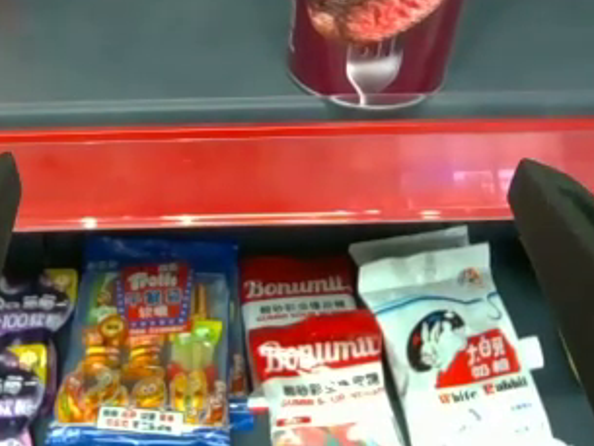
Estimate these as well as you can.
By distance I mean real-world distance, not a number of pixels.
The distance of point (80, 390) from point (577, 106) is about 47.1 cm.
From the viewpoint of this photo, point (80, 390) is 56.5 cm away.
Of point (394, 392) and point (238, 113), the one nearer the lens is point (238, 113).
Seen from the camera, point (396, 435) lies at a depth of 58.0 cm.
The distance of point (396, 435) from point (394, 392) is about 4.3 cm.
